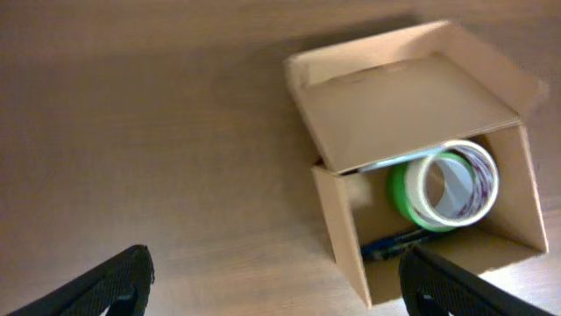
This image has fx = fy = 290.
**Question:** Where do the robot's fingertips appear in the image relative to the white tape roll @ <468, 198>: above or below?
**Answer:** below

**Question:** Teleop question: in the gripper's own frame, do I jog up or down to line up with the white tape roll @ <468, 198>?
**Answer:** down

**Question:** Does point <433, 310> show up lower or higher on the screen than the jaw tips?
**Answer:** lower

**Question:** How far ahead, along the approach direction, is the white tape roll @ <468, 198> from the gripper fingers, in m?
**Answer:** roughly 0.192 m

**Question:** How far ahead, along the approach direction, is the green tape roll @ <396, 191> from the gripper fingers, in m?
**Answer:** roughly 0.209 m

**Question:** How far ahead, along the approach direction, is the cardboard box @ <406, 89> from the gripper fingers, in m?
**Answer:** roughly 0.243 m

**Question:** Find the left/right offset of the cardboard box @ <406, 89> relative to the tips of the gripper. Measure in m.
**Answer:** right: 0.138 m

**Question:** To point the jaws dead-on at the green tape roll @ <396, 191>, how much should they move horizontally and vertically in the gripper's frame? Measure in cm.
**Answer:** right: 13.5 cm; down: 10.8 cm

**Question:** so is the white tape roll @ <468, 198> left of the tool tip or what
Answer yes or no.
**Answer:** no

